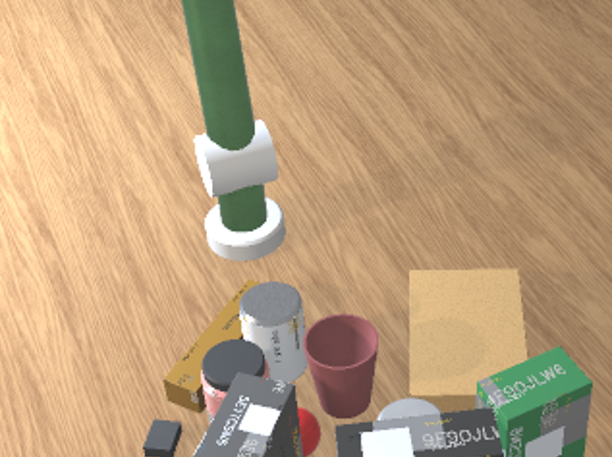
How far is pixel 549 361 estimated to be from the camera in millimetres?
1245

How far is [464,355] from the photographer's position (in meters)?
1.406

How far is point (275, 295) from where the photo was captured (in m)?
1.430

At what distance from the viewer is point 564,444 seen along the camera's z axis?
4.152 ft

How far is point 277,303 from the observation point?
1.420 meters

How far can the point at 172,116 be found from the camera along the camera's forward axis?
6.272 feet

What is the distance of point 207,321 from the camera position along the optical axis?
156.3cm

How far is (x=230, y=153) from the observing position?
155.0 centimetres

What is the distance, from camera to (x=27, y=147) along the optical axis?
187.6 cm

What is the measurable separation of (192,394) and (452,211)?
1.580 ft

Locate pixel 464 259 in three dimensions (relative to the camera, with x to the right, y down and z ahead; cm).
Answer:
(21.3, 4.2, 161.4)

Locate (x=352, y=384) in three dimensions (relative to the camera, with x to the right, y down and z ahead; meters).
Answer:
(0.053, 0.177, 1.373)

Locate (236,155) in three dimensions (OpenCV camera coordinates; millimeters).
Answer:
(-89, -94, 1552)
